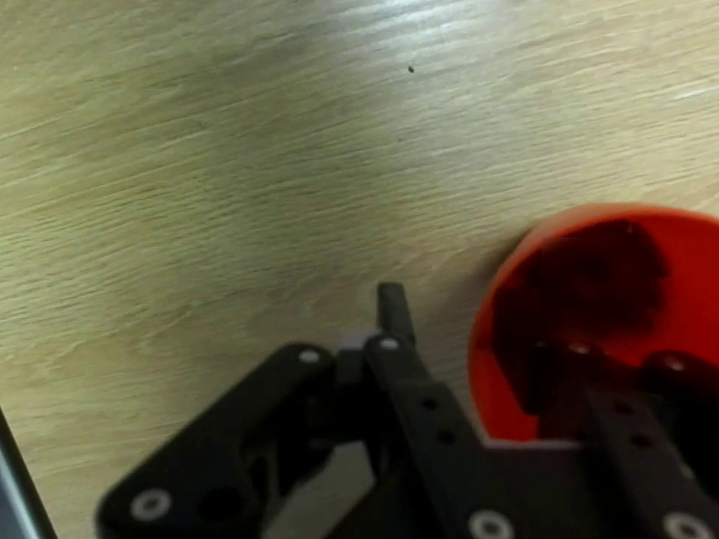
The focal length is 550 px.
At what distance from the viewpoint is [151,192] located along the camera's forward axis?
0.808 ft

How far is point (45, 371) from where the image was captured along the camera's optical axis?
0.854ft

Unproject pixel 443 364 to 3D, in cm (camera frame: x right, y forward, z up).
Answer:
(4.2, 27.6, -4.8)

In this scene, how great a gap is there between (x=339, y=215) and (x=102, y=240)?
0.110 metres

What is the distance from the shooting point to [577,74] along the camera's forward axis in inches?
9.91

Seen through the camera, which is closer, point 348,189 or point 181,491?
point 181,491

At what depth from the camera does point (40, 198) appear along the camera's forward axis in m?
0.243

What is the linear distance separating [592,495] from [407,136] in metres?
0.190

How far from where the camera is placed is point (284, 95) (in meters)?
0.242

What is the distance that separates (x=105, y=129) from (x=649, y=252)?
25.3 centimetres

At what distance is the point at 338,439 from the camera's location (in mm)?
122

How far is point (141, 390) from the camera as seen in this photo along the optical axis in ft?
0.874

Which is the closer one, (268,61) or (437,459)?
(437,459)

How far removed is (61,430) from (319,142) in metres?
0.190

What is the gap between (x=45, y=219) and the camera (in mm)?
245

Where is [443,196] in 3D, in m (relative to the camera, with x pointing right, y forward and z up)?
(0.039, 0.258, 0.034)

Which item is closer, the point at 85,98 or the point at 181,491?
the point at 181,491
